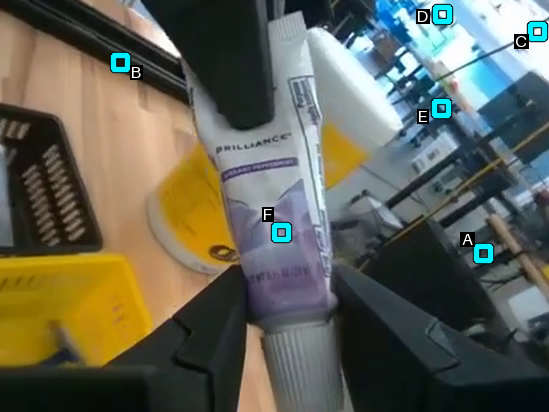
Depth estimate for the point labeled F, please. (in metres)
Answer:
0.10
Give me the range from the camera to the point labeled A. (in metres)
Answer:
2.84
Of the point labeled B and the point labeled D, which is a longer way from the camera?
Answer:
point labeled D
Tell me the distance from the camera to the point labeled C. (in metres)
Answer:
4.49
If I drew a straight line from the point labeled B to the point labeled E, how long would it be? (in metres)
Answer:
4.44
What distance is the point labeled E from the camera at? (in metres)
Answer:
4.44
